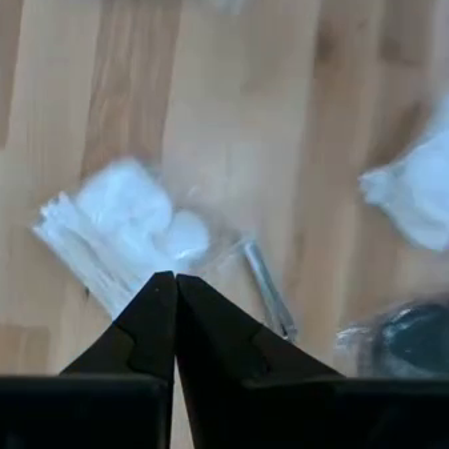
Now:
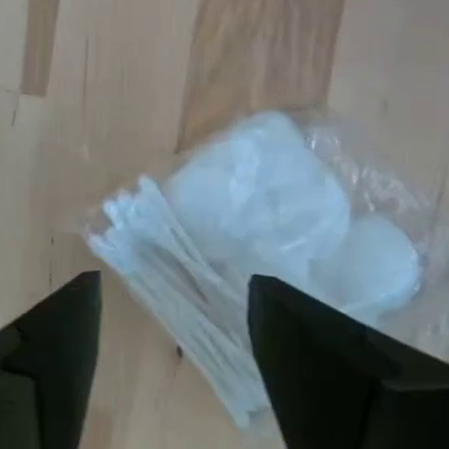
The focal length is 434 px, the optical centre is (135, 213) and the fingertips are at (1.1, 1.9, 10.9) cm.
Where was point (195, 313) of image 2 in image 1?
[95, 268]
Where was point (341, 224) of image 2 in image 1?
[167, 215]
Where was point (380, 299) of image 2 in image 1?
[188, 252]
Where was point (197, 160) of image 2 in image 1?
[90, 185]
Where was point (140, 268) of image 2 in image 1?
[64, 244]
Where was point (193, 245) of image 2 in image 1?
[91, 230]
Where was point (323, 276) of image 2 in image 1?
[154, 242]
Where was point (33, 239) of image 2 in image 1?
[0, 231]
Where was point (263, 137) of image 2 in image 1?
[122, 174]
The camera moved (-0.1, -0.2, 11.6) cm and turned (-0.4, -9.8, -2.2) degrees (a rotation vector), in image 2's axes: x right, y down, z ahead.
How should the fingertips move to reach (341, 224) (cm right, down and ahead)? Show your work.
Same point in image 1: (167, 215)
Lens distortion: small
With the camera's turn undone = (167, 215) rotated by (0.4, 9.8, 2.2) degrees = (243, 215)
Shift in x = 243 - 341 = -98 px
Pixels from centre = 243 - 135 = 108 px
Depth = (focal length * move right - pixels from centre * move ahead) / shift = (434 * (-0.1) - 108 * 11.6) / (-98) = (-43.4 - 1252.8) / (-98) = -1296.2 / (-98) = 13.2 cm
Right of the camera = (x - centre x) * depth / focal length = (341 - 135) * 13.2 / 434 = 6.3 cm
Down from the camera = (y - centre y) * depth / focal length = (224 - 213) * 13.2 / 434 = 0.3 cm
From the fingertips = (right, down, depth) - fingertips = (6.3, 0.3, 13.2) - (1.1, 1.9, 10.9) = (5.2, -1.6, 2.3) cm
Would the fingertips close on that exact spot? no
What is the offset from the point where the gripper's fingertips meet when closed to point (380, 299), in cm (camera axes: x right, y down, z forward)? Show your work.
Same point in image 1: (188, 252)
Lens distortion: small
With the camera's turn undone = (188, 252) rotated by (0.4, 9.8, 2.2) degrees = (264, 254)
Shift in x = 264 - 380 = -116 px
Pixels from centre = 264 - 135 = 129 px
Depth = (focal length * move right - pixels from centre * move ahead) / shift = (434 * (-0.1) - 129 * 11.6) / (-116) = (-43.4 - 1496.4) / (-116) = -1539.8 / (-116) = 13.3 cm
Right of the camera = (x - centre x) * depth / focal length = (380 - 135) * 13.3 / 434 = 7.5 cm
Down from the camera = (y - centre y) * depth / focal length = (299 - 213) * 13.3 / 434 = 2.6 cm
From the fingertips = (right, down, depth) - fingertips = (7.5, 2.6, 13.3) - (1.1, 1.9, 10.9) = (6.4, 0.7, 2.4) cm
Would the fingertips close on that exact spot? no
